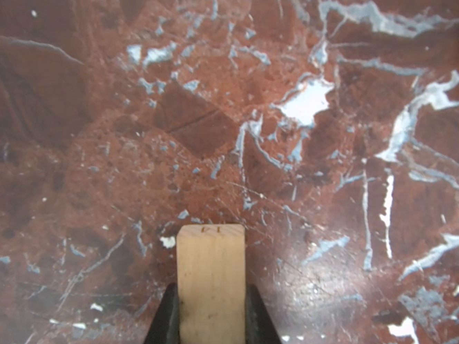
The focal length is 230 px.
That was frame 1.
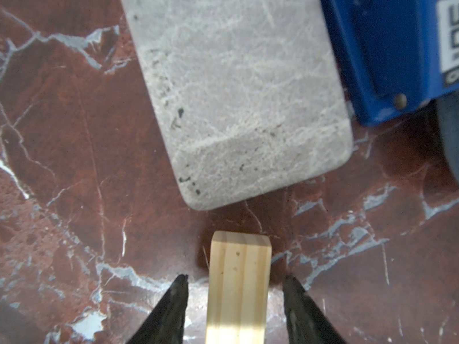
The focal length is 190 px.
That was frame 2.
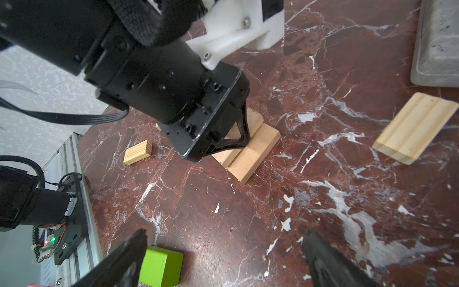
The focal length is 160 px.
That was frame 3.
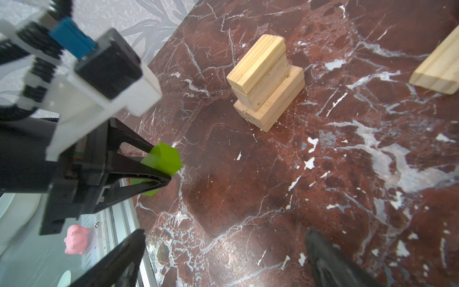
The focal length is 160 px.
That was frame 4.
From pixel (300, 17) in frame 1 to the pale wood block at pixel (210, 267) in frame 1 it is 9.5 centimeters.
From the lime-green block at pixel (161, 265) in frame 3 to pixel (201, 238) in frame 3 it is 4.9 centimeters.
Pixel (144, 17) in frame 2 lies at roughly 6.8 centimeters from the camera.
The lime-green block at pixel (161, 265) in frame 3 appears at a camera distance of 17.7 centimeters.
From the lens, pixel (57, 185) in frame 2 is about 11.1 centimeters away.
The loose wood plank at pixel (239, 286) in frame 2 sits 9.3 centimeters from the camera.
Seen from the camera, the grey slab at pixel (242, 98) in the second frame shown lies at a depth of 6.7 centimeters.
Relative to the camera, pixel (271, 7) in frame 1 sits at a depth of 9.1 centimeters.
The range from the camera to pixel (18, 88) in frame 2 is 10.9 centimeters.
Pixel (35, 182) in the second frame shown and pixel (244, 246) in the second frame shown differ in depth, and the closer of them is pixel (244, 246) in the second frame shown.
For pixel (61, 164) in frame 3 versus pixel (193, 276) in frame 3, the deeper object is pixel (61, 164) in frame 3.
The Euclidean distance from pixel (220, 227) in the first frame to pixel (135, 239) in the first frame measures 3.7 centimeters.
